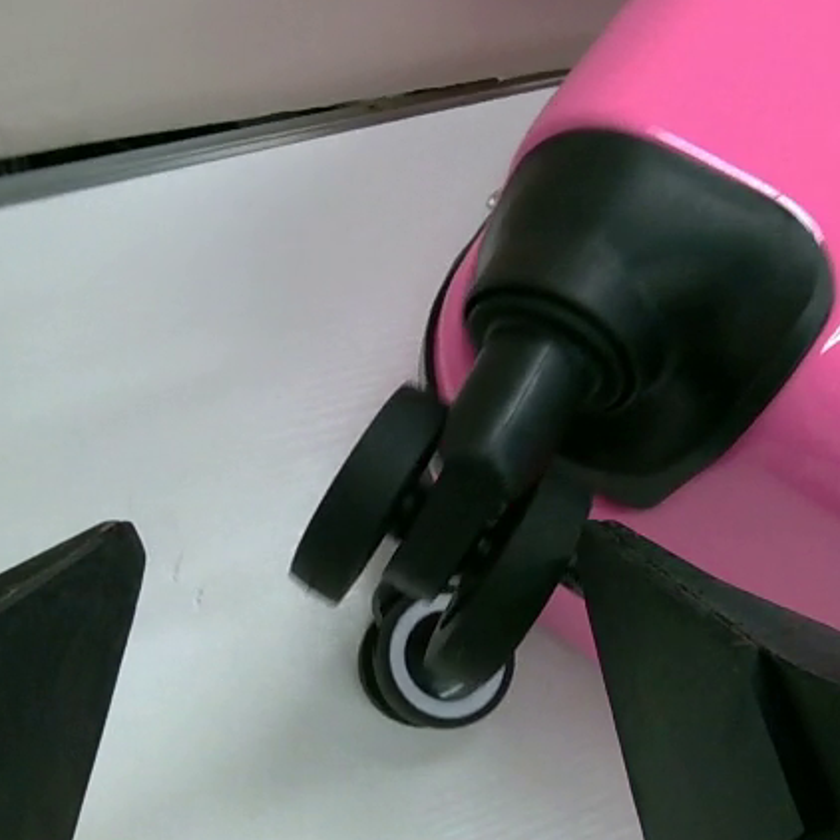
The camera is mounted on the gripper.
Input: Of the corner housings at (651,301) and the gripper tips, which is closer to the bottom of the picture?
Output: the gripper tips
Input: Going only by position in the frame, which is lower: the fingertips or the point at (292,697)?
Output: the point at (292,697)
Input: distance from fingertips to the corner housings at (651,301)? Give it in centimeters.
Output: 7.9 centimeters
